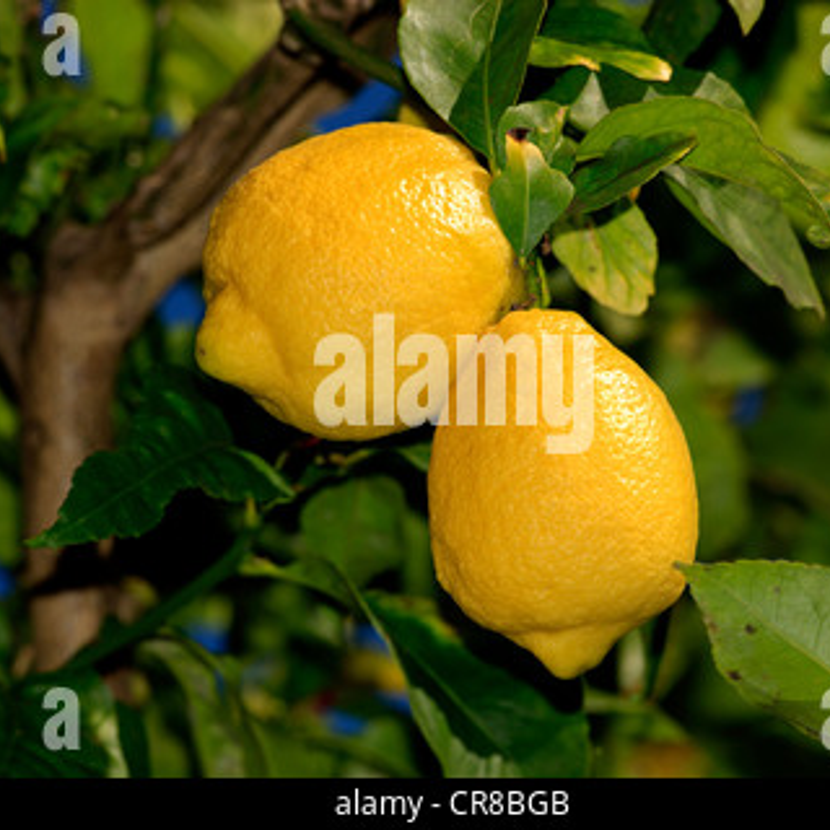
1. Is the lemon at x=564, y=507 small enough across to fit a 4 inches opening? Reply YES or NO.
YES
2. How far into the scene is the lemon at x=564, y=507, counting from the camera? Give it in inches.
roughly 18.3 inches
3. I'd like the distance from the camera to the green leaf at x=159, y=468. Give it in inches.
roughly 19.9 inches
